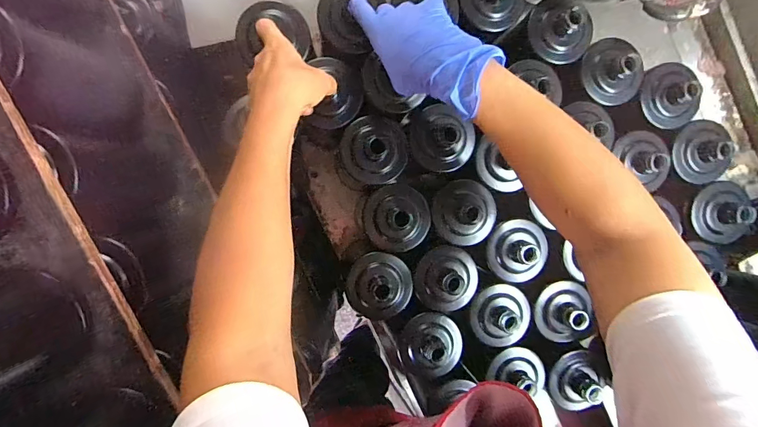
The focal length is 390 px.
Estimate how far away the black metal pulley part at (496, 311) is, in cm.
46.8
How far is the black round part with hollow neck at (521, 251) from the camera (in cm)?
46.4
